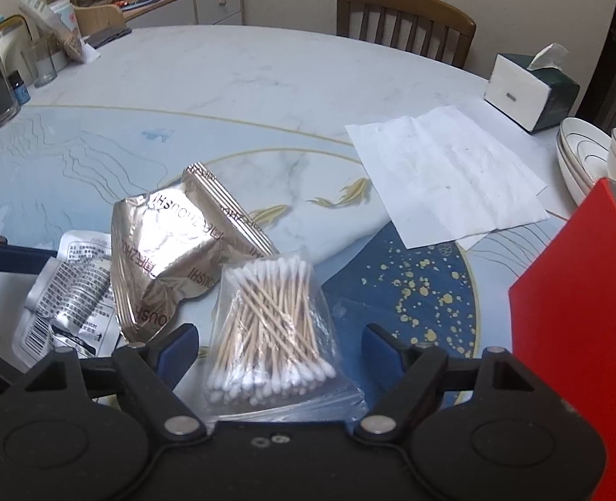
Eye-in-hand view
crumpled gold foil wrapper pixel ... x=172, y=254
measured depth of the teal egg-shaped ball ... no teal egg-shaped ball in view
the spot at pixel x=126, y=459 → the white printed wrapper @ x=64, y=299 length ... 149 mm
